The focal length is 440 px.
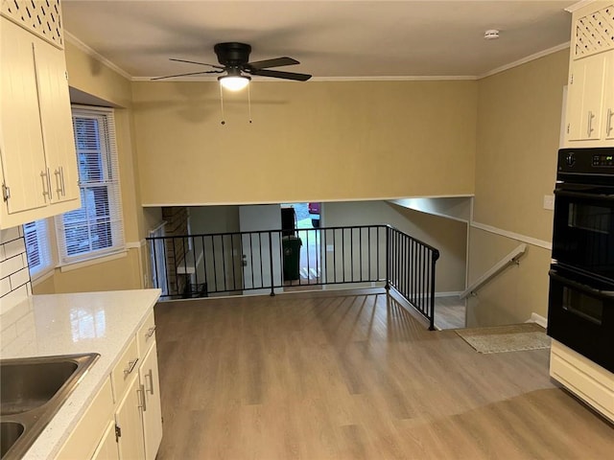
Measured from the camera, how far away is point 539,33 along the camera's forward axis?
3.52 m

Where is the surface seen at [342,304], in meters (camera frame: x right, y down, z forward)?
(0.41, 0.87, 5.15)

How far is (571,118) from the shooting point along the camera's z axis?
2.87 metres

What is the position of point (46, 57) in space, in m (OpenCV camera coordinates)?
(-1.30, -0.87, 2.21)

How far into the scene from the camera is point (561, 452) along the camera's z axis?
2.54 metres

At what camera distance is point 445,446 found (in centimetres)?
263

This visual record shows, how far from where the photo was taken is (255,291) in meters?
8.80

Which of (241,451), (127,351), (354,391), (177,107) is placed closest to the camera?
(127,351)

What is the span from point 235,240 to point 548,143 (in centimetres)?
688

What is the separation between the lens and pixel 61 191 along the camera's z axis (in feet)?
7.63

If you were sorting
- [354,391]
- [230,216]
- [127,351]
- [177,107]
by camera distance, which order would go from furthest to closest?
[230,216]
[177,107]
[354,391]
[127,351]

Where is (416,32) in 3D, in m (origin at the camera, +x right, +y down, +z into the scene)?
(0.85, -1.53, 3.40)

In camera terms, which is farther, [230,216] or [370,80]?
[230,216]

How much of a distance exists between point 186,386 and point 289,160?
2932mm

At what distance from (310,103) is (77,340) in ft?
13.2

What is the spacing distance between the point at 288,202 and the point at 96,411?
4023 millimetres

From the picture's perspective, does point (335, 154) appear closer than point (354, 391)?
No

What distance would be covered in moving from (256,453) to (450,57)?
152 inches

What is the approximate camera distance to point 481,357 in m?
3.72

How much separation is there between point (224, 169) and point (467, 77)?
317 centimetres

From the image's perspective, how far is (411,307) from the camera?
5.02 meters

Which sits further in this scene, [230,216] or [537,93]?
[230,216]

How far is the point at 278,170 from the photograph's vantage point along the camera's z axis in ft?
17.6
